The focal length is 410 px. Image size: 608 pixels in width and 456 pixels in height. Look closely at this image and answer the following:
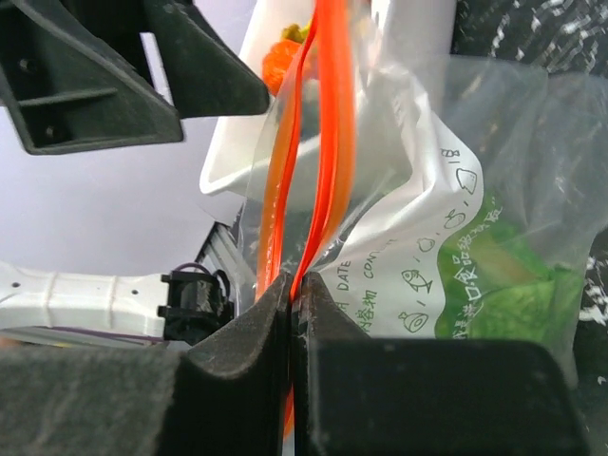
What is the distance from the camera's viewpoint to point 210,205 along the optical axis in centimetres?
82.7

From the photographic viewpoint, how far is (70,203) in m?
0.72

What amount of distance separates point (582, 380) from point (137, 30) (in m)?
0.35

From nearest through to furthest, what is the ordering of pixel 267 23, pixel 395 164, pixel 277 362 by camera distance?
pixel 277 362 < pixel 395 164 < pixel 267 23

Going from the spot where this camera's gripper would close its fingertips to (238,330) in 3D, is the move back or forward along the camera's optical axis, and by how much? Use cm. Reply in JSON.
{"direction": "back", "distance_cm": 5.7}

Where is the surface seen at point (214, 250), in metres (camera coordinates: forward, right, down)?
(0.825, -0.178, 0.045)

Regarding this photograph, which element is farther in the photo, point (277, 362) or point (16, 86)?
point (16, 86)

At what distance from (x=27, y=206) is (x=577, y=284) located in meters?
0.77

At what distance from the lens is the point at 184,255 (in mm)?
847

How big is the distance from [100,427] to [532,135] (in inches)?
15.01

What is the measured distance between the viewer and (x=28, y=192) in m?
0.68

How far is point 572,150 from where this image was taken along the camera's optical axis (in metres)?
0.32

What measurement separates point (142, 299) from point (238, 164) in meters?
0.22

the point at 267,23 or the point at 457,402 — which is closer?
the point at 457,402

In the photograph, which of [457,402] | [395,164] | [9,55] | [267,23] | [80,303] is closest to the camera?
[457,402]

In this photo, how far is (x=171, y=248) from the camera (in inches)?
32.66

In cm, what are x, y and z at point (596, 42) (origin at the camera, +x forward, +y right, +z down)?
(34.5, 25.3, -16.1)

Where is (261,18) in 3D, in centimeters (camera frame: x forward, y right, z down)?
(65.1, -6.6, -33.0)

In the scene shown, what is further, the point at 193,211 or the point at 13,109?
the point at 193,211

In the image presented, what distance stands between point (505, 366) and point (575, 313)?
0.30 metres

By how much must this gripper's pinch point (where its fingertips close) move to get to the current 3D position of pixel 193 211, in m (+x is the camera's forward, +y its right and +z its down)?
(0.668, -0.213, -0.051)

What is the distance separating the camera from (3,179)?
2.165ft

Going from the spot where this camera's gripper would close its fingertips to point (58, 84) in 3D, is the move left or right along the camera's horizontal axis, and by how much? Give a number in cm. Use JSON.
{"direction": "left", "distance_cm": 10.9}

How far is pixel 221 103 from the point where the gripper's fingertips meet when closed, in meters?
0.13

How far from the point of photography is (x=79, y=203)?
2.368 feet

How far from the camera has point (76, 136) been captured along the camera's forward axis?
20.1cm
